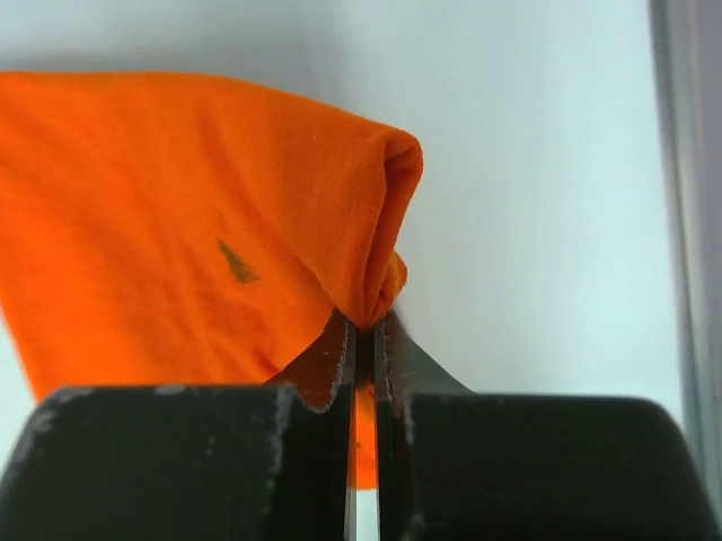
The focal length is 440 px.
Q1. distance from camera to the orange t-shirt near (x=192, y=214)?
1: 8.8 inches
2: 5.7 inches
3: 21.2 inches
4: 13.7 inches
A1. 1

Q2. Is it more than 22 inches from the camera to the point at (x=656, y=267)?
1: Yes
2: No
A2. 2

Q3. What is the Euclidean distance between the orange t-shirt near (x=192, y=214) and the point at (x=119, y=68)?
1: 2.4 inches
2: 3.5 inches
A3. 2

Q4. How far off is the point at (x=545, y=125) from whoever took this picture?
1: 15.9 inches
2: 9.4 inches
A4. 2

Q5. what depth is the point at (x=328, y=98) at
1: 19.6 inches
2: 9.2 inches
A5. 2

